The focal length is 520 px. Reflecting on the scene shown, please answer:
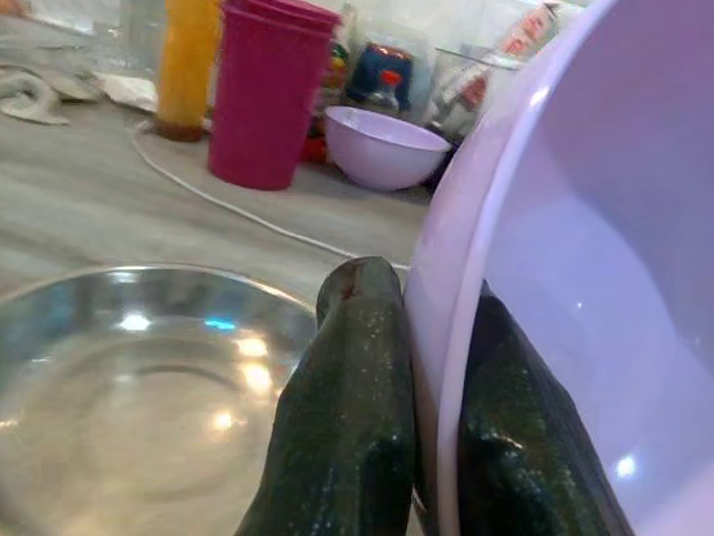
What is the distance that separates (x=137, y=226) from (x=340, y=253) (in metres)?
0.150

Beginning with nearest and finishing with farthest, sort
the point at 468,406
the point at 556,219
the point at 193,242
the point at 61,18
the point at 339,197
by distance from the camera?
the point at 468,406 → the point at 556,219 → the point at 193,242 → the point at 339,197 → the point at 61,18

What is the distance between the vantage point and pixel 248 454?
0.209 metres

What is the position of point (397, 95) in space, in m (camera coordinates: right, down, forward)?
(0.052, -0.222, 0.660)

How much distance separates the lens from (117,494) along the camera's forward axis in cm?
17.9

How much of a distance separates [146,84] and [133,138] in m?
0.212

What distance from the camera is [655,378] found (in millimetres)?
142

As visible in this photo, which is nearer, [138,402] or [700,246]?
[700,246]

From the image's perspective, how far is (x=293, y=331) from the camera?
0.252m

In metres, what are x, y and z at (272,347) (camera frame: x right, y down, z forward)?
(-0.040, 0.038, 0.249)

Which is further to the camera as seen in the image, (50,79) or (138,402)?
(50,79)

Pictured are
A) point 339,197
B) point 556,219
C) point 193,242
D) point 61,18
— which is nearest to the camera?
point 556,219

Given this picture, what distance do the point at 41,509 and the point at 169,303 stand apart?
106 millimetres

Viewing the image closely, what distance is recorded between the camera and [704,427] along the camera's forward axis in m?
0.144

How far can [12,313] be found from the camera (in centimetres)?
20.2

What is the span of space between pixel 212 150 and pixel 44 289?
11.63 inches

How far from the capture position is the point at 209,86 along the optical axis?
54.8 cm

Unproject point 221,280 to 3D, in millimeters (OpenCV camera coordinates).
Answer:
(-68, 6, 260)

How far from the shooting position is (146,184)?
42.8cm

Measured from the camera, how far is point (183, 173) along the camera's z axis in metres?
0.471

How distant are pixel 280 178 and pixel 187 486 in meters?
0.345

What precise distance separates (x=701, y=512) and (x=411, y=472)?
122 millimetres

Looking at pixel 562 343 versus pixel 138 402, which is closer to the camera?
pixel 562 343
